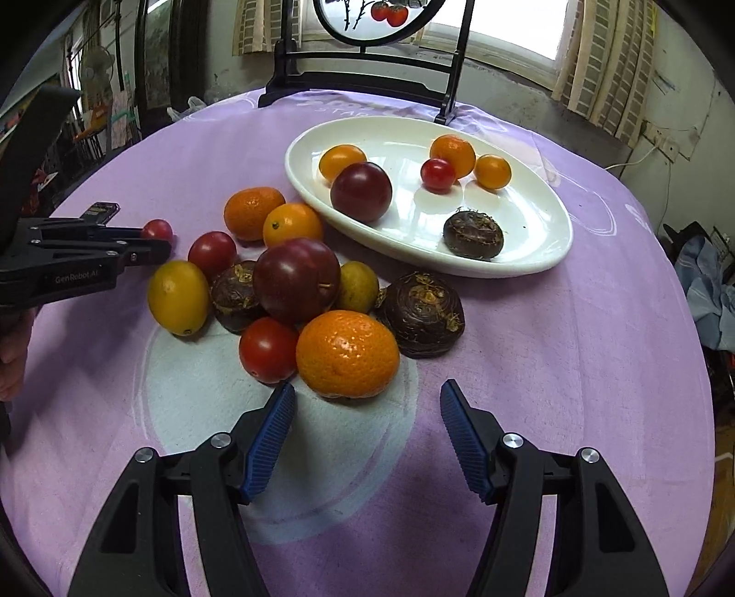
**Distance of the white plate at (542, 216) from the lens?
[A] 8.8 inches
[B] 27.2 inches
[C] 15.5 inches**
A

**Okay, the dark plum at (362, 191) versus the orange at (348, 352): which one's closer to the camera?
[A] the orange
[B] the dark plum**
A

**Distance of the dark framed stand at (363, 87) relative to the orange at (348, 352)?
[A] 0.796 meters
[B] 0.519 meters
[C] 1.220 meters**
B

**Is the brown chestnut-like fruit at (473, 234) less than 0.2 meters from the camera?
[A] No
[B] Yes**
B

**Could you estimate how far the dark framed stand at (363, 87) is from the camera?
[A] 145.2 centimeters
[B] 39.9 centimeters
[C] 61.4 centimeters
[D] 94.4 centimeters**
B

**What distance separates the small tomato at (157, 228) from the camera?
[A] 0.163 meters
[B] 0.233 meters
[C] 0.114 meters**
A

